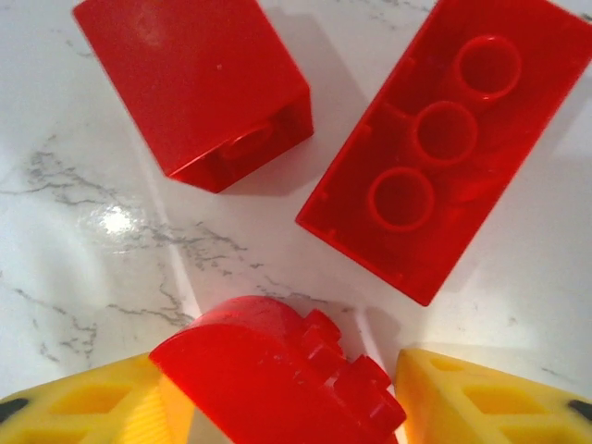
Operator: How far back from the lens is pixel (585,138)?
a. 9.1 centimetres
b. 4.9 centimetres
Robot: a
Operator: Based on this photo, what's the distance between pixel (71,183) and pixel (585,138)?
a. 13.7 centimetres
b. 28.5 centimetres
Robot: a
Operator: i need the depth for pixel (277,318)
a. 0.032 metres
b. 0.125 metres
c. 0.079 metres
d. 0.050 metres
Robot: c
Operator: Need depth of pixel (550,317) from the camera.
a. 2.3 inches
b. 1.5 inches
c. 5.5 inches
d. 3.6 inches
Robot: d
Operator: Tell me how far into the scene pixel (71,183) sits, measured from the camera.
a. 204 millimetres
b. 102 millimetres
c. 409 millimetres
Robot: b
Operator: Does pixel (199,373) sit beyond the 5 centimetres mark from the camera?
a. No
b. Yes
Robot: b
